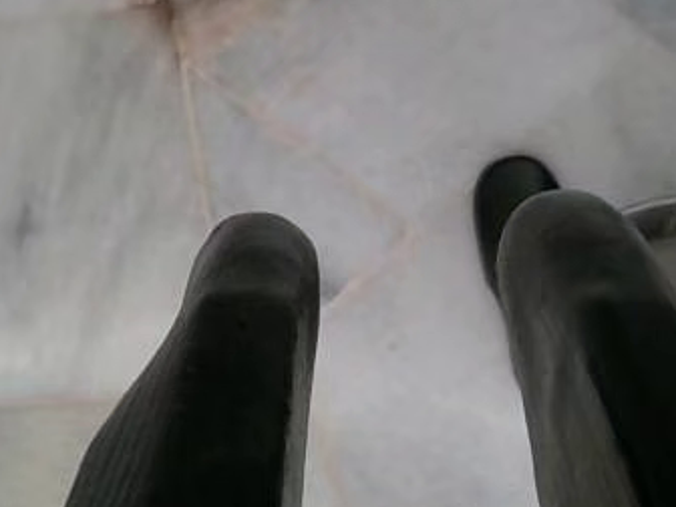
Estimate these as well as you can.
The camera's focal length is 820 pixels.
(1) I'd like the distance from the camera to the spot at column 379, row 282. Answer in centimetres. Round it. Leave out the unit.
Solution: 65
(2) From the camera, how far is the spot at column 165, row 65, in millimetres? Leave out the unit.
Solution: 644
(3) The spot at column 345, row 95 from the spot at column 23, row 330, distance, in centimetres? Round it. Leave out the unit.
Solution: 34
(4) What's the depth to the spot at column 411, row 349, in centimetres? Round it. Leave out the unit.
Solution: 66
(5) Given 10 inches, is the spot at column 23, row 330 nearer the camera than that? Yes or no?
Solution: No
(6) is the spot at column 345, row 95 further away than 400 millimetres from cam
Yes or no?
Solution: Yes
